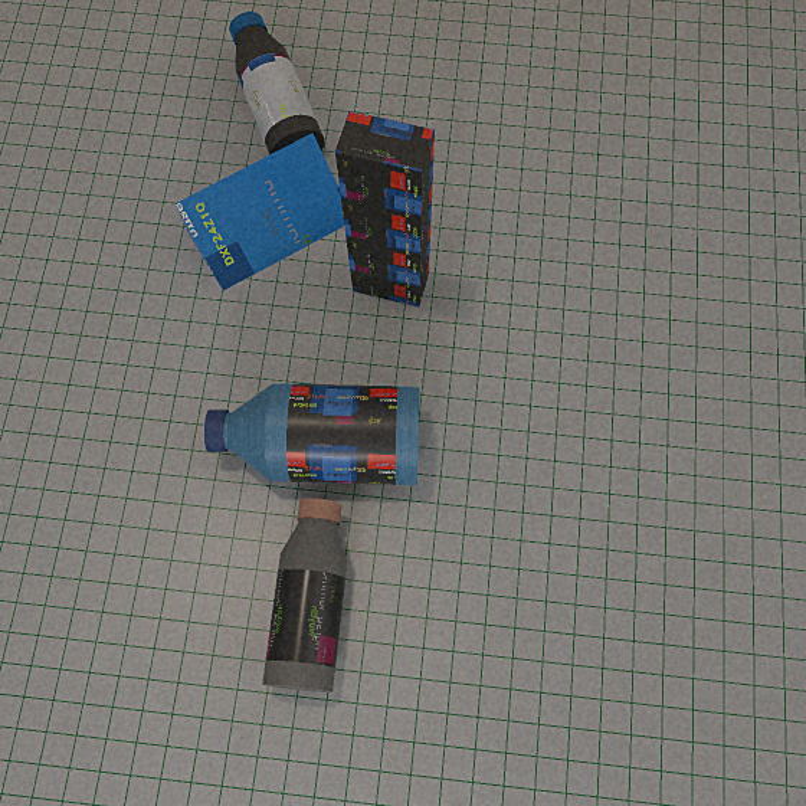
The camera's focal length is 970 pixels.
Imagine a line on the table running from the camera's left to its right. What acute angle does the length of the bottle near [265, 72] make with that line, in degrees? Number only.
69

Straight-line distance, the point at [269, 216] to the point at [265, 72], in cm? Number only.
11.9

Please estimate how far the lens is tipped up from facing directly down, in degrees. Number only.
20

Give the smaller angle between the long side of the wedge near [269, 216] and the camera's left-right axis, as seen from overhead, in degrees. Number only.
31

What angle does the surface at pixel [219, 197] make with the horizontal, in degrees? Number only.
37

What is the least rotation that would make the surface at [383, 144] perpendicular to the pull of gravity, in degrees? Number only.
0

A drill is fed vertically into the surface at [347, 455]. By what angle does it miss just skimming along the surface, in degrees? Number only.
47

